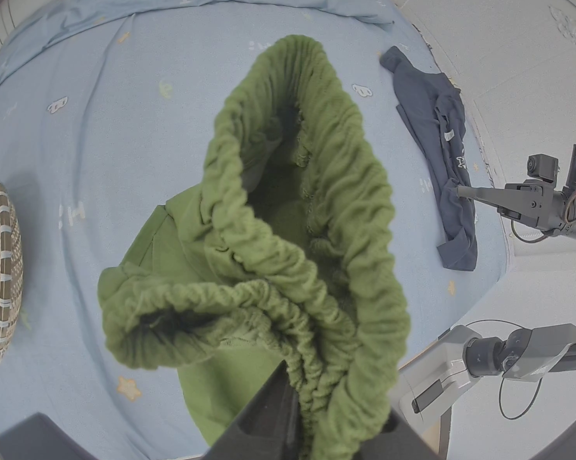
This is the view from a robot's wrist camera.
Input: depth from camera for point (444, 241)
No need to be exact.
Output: 37cm.
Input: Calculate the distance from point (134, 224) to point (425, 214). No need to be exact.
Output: 50cm.
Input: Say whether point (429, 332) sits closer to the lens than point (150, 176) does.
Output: Nope.
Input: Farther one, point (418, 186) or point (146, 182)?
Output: Point (418, 186).
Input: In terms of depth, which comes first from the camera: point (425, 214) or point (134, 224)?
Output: Point (134, 224).
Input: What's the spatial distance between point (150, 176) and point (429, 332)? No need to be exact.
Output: 56cm.
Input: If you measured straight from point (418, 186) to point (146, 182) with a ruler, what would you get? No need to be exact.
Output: 48cm.
